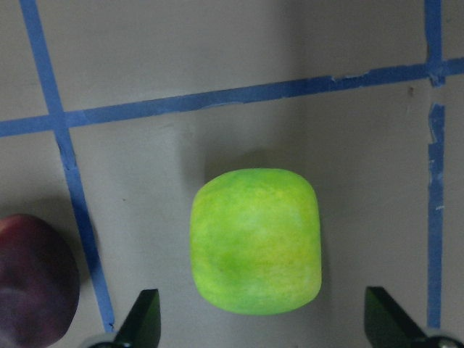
(1) How much is the width of the green apple seen at column 255, row 241?
Solution: 6.7 cm.
(2) Of the green apple seen at column 255, row 241 and the dark maroon apple seen at column 32, row 279, which one is farther from the camera?
Solution: The dark maroon apple.
